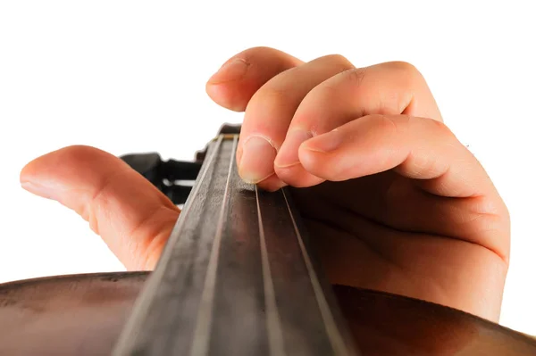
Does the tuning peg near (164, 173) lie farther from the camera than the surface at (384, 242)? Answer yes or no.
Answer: yes
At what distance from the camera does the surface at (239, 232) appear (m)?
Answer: 0.126 meters
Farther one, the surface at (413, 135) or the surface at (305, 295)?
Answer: the surface at (413, 135)
